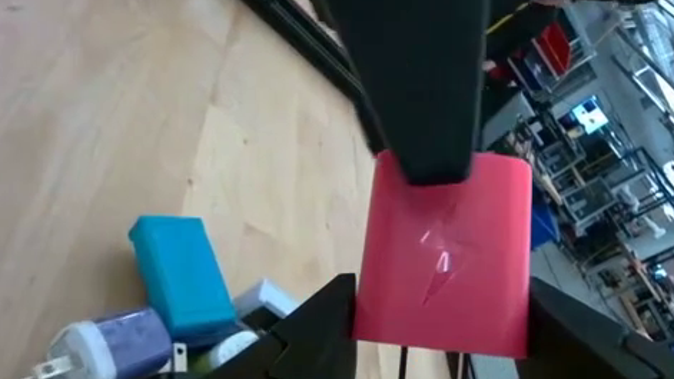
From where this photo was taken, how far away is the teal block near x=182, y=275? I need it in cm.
23 centimetres
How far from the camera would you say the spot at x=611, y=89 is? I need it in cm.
476 centimetres
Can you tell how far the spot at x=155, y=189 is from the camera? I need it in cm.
29 centimetres
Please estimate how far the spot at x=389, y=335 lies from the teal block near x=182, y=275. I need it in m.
0.18 metres
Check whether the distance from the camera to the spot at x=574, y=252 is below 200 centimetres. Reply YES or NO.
NO
